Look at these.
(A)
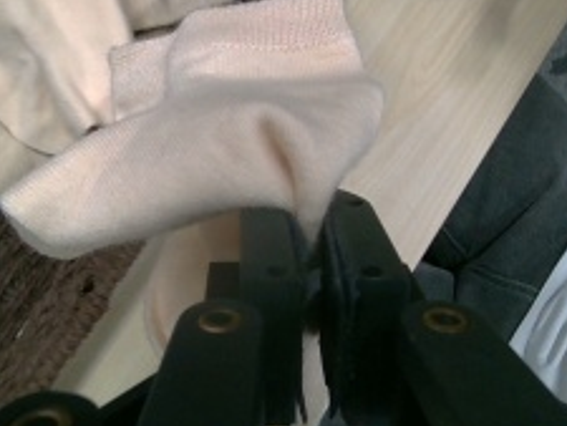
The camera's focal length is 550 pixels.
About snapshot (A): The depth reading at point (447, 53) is 37 cm.
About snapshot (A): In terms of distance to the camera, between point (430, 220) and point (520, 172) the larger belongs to point (520, 172).
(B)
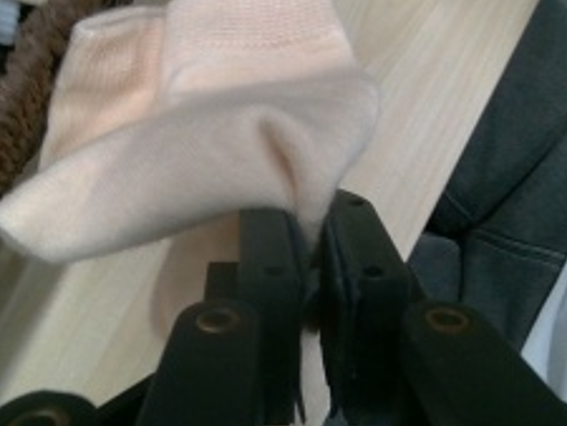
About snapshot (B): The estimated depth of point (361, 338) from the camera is 8 cm.
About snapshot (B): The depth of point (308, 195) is 11 cm.
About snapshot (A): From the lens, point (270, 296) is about 8 cm away.
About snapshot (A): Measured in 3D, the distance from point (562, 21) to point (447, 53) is 10 cm.
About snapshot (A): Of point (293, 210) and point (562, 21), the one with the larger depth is point (562, 21).
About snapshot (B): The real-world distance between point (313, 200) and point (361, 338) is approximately 4 cm.
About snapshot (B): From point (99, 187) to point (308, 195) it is 4 cm.
